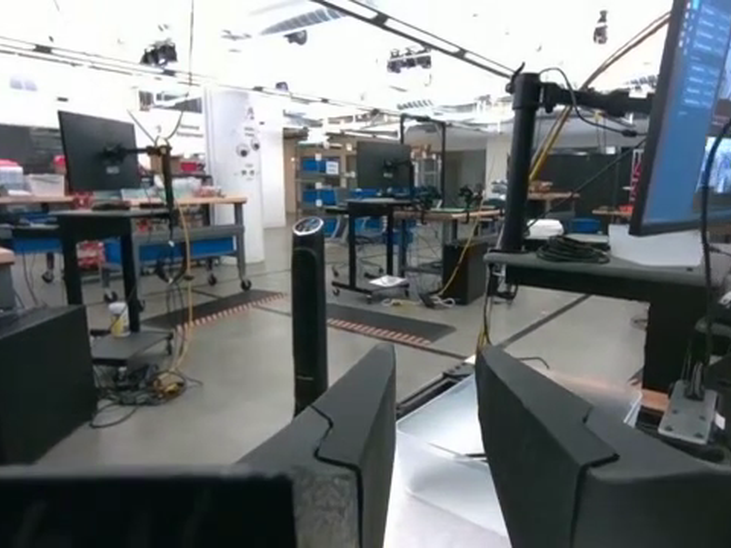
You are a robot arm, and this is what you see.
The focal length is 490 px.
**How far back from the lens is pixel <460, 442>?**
56.2 centimeters.

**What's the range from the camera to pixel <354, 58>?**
576.1 centimeters.

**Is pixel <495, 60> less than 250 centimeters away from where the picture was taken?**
No.

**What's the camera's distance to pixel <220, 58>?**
565.6 centimeters.

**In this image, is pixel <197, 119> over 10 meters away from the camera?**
No.

